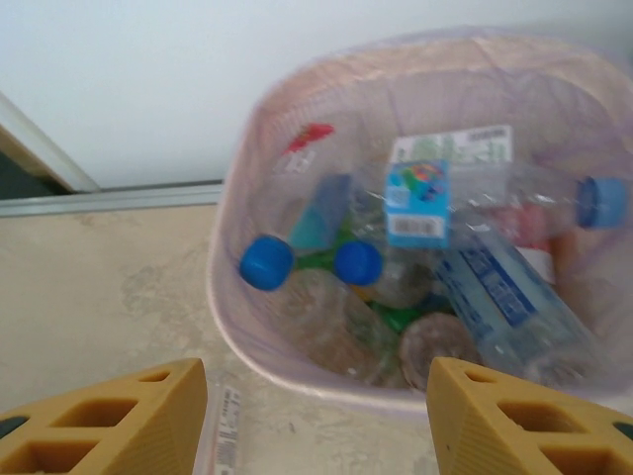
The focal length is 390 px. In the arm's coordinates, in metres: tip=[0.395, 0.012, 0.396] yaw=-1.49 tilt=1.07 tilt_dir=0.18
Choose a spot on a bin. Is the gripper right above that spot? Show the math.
Bin: at (564, 98)
Going straight down, the gripper lands at: (384, 471)
Gap right in the image ≈ 0.153 m
Gap up in the image ≈ 0.201 m
Image right, in the arm's axes = (cos(yaw), sin(yaw)) = (cos(-1.49), sin(-1.49)) = (0.081, -0.997)
Image up, in the arm's axes = (-sin(yaw), cos(yaw)) = (0.997, 0.081)
Move = gap right × image right + gap up × image up = 0.153 × (0.081, -0.997) + 0.201 × (0.997, 0.081) = (0.213, -0.136) m
New position = tip + move = (0.395, 0.012) + (0.213, -0.136) = (0.608, -0.124) m
Distance to move = √(0.213² + (-0.136)²) = 0.253 m
Lined up (within 0.02 m)? 0.253 ≥ 0.02, so no
